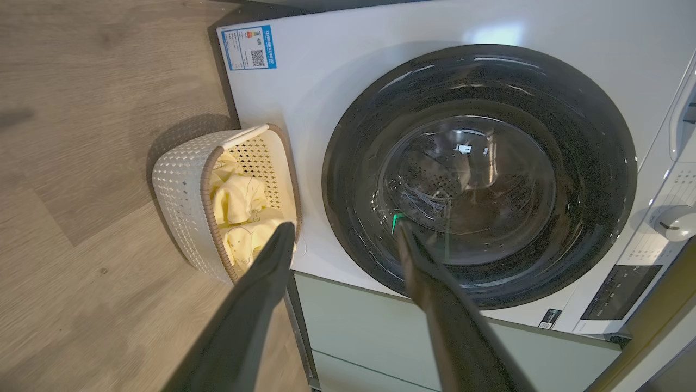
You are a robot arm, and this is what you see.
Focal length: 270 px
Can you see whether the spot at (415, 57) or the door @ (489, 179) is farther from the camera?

the door @ (489, 179)

